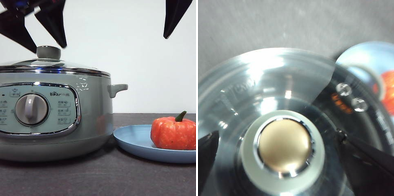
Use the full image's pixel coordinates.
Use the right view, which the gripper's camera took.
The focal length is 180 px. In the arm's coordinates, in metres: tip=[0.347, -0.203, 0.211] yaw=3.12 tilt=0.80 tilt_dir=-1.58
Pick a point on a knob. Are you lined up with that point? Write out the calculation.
Knob: at (284, 147)
Going straight down, the gripper lands at: (277, 136)
Offset right in the picture ≈ 0.005 m
Offset up in the picture ≈ -0.008 m
Picture right, in the arm's axes = (cos(yaw), sin(yaw)) = (cos(3.12), sin(3.12)) = (-1.000, 0.022)
Picture up, in the arm's axes = (-sin(yaw), cos(yaw)) = (-0.022, -1.000)
Move = offset right × picture right + offset up × picture up = 0.005 × (-1.000, 0.022) + (-0.008) × (-0.022, -1.000) = (-0.005, 0.008) m
Goal = tip + move = (0.347, -0.203) + (-0.005, 0.008) = (0.342, -0.195) m
Distance to move = √((-0.005)² + 0.008²) = 0.009 m
Lined up (within 0.02 m)? 0.009 < 0.02, so yes
